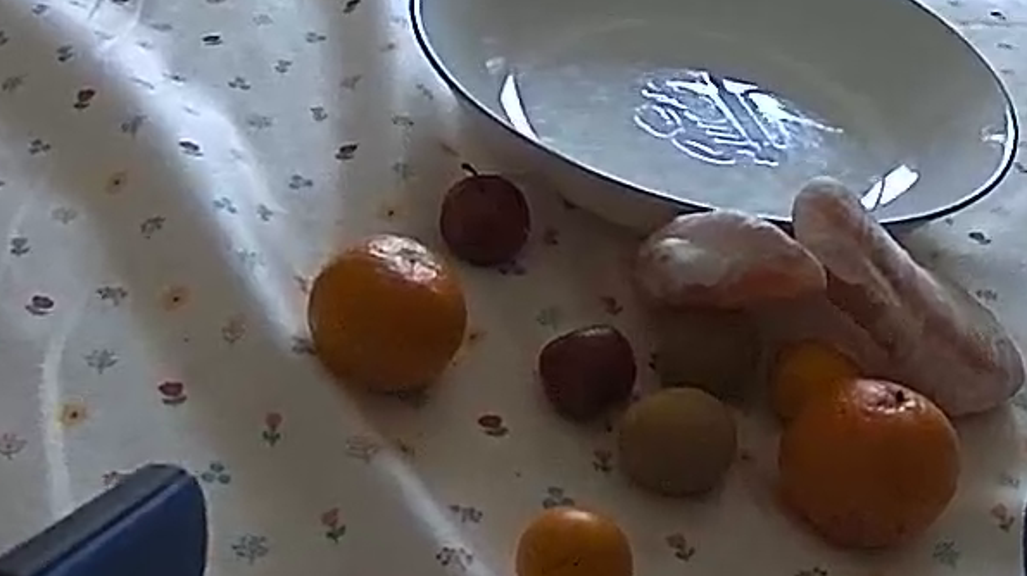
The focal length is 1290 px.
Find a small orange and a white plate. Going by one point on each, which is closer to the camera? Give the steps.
Small orange: at (389, 318), depth ≈ 30.2 cm
White plate: at (677, 61), depth ≈ 47.9 cm
Comparison: 30.2 < 47.9
Closer to the camera: small orange
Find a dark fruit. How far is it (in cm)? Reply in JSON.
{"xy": [591, 364], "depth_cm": 31.7}
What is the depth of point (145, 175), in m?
0.353
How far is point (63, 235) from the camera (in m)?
0.336
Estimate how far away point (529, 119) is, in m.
0.424
